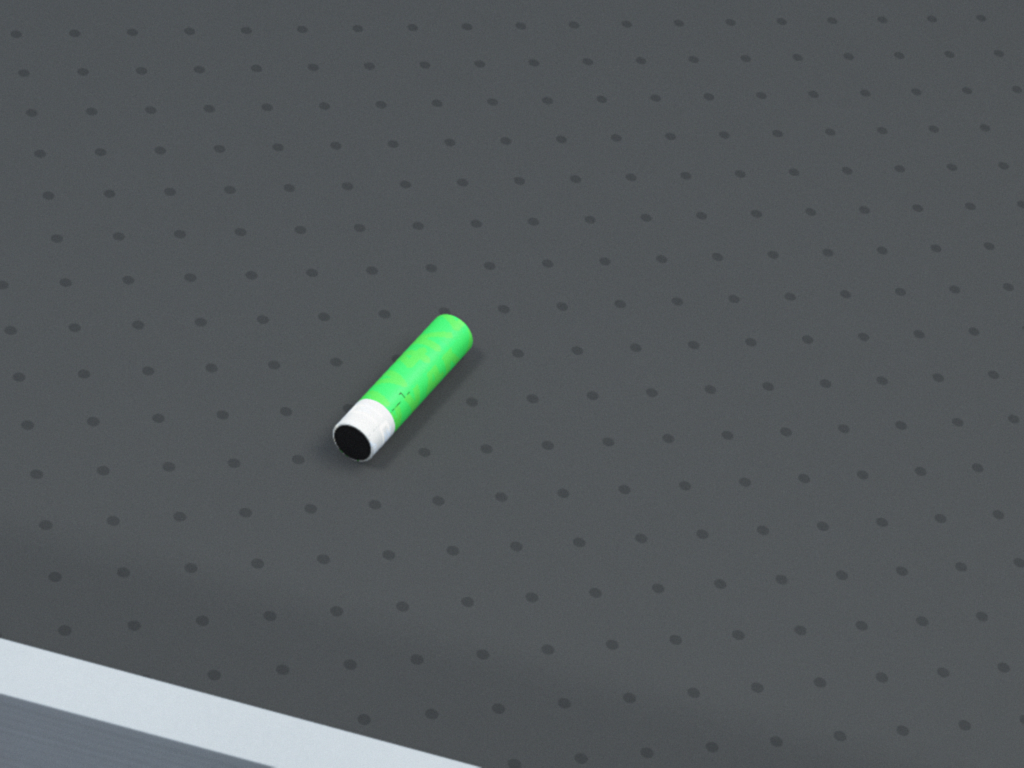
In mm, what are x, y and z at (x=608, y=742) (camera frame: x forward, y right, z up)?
(656, 20, -74)

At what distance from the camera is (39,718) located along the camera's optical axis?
1.196ft

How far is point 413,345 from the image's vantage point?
0.713 m

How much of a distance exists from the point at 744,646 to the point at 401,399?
93 mm

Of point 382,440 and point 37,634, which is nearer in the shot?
point 37,634

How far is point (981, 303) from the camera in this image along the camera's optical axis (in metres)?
0.771

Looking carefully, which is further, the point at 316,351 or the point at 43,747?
the point at 316,351

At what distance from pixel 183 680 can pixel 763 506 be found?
14.2 cm

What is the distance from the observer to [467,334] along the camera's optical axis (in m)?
0.719

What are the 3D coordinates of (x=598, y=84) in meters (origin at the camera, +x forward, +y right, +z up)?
(0.802, 0.022, 0.076)

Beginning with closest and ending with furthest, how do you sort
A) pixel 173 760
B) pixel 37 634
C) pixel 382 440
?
pixel 173 760 → pixel 37 634 → pixel 382 440

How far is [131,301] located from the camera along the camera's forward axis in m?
0.720

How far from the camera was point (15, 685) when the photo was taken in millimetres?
364

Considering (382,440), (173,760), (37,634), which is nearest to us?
(173,760)

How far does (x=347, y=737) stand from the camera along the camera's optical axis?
14.46 inches

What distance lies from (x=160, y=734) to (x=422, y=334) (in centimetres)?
35.8

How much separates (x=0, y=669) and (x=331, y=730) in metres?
0.039

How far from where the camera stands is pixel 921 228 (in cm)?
78.6

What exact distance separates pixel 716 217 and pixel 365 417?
12.6 centimetres

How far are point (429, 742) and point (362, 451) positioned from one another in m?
0.076

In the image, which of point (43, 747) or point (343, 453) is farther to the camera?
point (343, 453)

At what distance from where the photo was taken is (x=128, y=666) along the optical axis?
648 mm

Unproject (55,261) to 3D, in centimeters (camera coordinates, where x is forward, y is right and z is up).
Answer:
(72.4, -10.4, 2.8)
